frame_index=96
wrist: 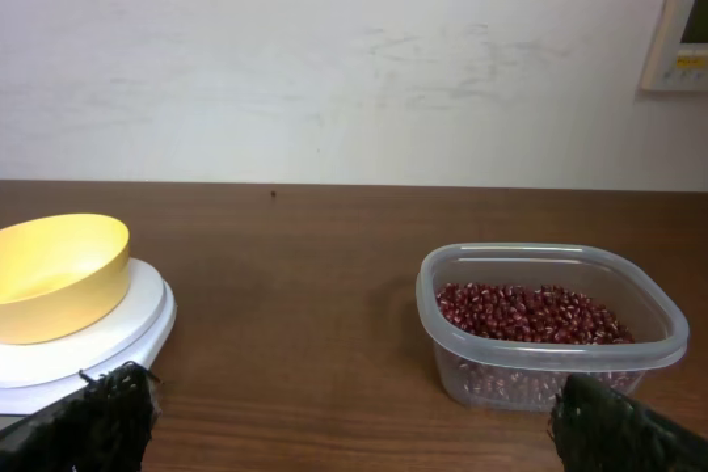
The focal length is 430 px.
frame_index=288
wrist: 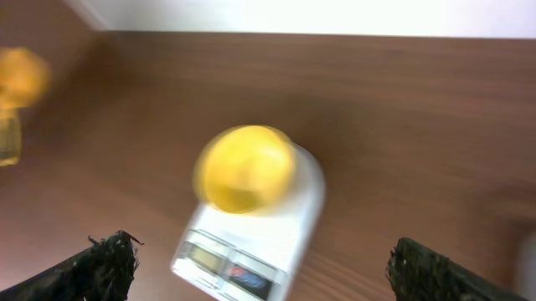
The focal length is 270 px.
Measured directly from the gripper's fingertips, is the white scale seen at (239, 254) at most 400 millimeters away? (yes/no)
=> yes
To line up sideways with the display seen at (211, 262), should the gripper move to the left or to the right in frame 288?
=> left
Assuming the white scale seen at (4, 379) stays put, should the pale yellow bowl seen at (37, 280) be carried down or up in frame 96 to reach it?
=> down
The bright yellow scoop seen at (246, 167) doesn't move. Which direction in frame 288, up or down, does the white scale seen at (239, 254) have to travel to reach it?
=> up
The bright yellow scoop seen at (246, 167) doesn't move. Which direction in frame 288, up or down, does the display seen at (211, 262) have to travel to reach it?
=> up
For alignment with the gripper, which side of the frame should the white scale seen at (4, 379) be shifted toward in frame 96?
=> right
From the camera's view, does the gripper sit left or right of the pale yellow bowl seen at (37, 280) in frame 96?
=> right
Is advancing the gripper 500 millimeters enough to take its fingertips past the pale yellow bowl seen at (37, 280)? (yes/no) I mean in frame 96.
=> yes
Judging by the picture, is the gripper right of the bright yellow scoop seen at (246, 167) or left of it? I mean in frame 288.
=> right
